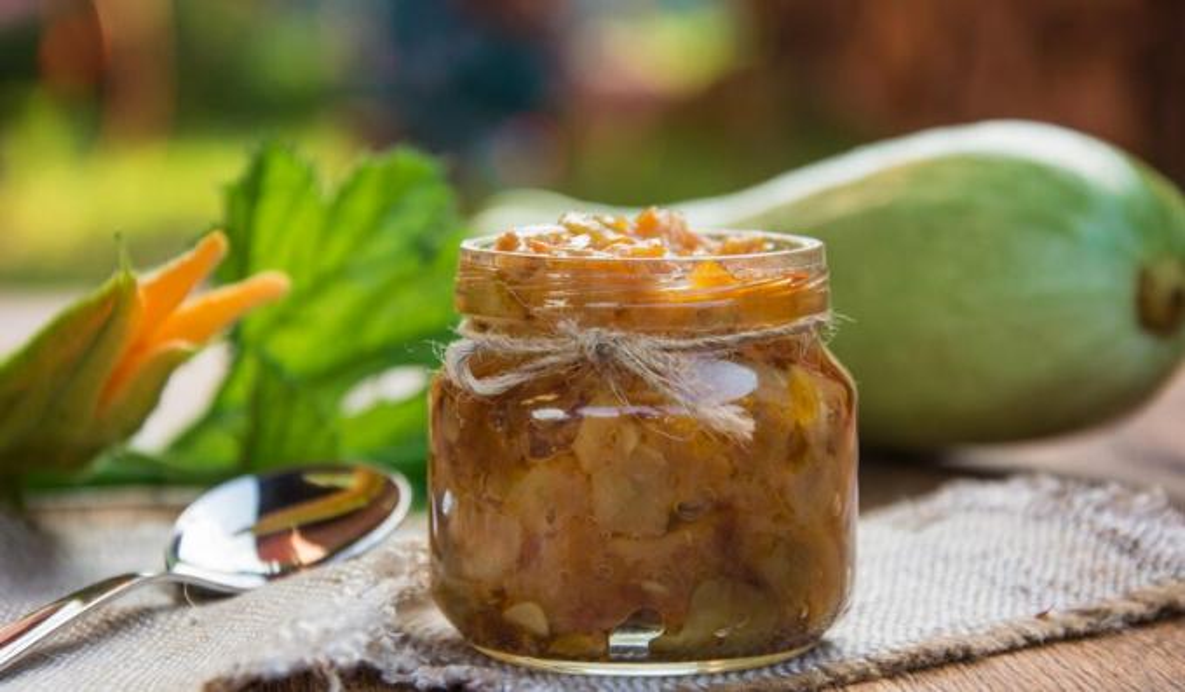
I need the actual distance from the glass jar base at pixel (647, 668) to the twine wrapped around jar at pixel (621, 354), not the on-screen one. Roughly is fine. Spell it out.
Six centimetres
Next, the distance between the jar filled with preserve at pixel (642, 450) and the zucchini leaf at pixel (328, 312). Roughly is fine. Spell it out.
Twenty centimetres
depth of the zucchini leaf at pixel (328, 312)
Roughly is fine. Spell it out.
Sixty-five centimetres
How far is the jar neck from me, looking through this camera? Roughly is fine. Spell it out.
Forty-eight centimetres
Depth estimate for the glass jar base, please. Roughly is fine. Spell it out.
Forty-eight centimetres
